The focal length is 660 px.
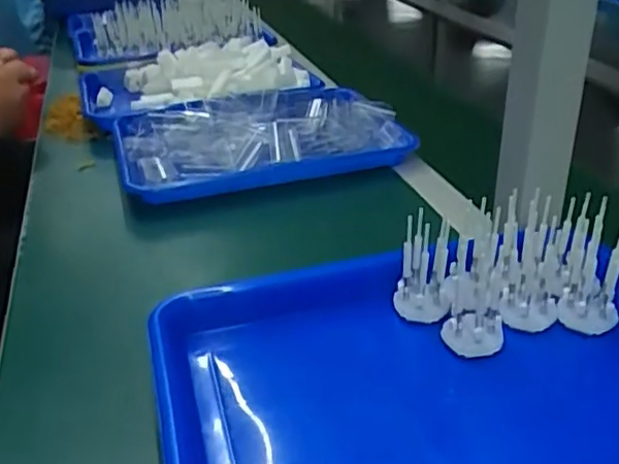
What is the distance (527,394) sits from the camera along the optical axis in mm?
419

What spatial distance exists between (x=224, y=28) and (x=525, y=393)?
39.33 inches

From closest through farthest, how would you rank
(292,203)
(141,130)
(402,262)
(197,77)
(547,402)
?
(547,402) < (402,262) < (292,203) < (141,130) < (197,77)

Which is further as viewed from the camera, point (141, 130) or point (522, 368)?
point (141, 130)

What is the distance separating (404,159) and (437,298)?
0.34 metres

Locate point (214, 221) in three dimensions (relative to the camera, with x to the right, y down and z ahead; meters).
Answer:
(-0.100, -0.011, 0.697)

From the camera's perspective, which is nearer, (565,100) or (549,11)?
(549,11)

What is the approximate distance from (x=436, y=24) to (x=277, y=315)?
5.627ft

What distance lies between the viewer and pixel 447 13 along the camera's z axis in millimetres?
1983

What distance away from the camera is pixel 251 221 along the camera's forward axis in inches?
27.60

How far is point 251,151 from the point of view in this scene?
802 millimetres

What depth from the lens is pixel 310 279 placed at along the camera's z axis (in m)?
0.47

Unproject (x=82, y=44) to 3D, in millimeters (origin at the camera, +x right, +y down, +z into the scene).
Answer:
(-428, -352, 1260)

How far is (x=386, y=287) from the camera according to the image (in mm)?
466

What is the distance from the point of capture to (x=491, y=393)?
1.407 feet

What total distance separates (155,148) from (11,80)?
270 millimetres

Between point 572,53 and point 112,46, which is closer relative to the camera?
point 572,53

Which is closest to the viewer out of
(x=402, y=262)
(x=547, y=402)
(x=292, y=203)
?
(x=547, y=402)

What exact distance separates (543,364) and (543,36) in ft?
0.75

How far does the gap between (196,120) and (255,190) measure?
15.6 centimetres

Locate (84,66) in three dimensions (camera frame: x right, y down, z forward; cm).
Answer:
(-38.3, -28.2, 114.1)

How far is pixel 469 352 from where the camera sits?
0.42m

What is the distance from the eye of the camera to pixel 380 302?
1.529 feet
